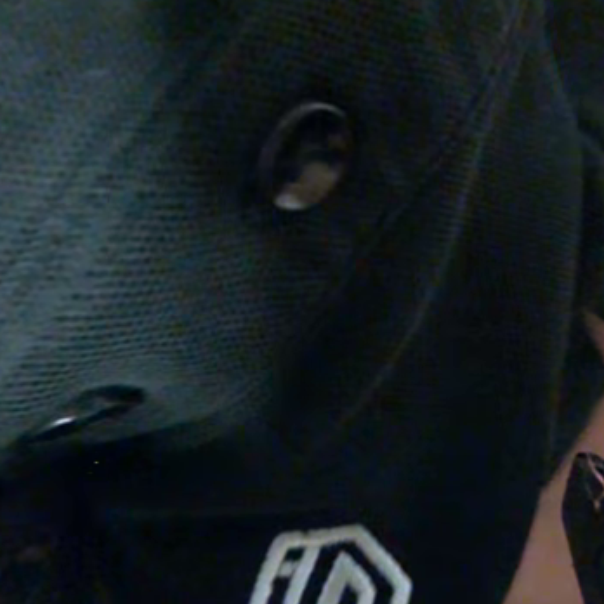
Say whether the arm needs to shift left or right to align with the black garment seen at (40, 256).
left
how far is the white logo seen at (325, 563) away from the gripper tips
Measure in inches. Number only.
0.4
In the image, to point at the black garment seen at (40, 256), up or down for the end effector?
up
